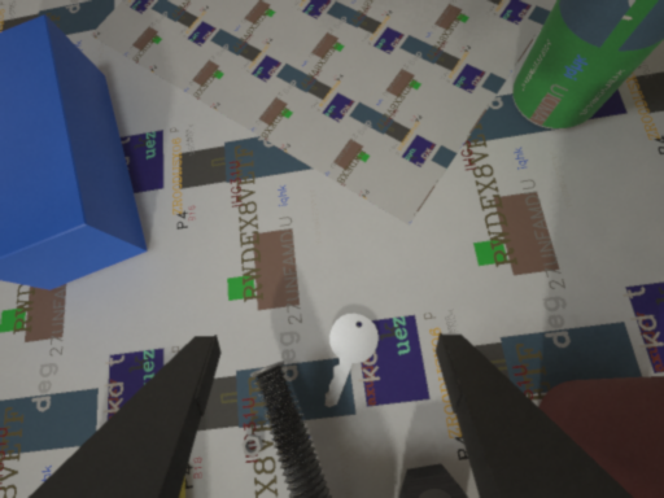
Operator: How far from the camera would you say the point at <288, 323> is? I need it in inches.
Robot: 9.0
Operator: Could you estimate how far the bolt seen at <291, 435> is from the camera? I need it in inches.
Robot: 7.4
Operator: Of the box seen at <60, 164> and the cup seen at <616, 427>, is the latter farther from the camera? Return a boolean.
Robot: False
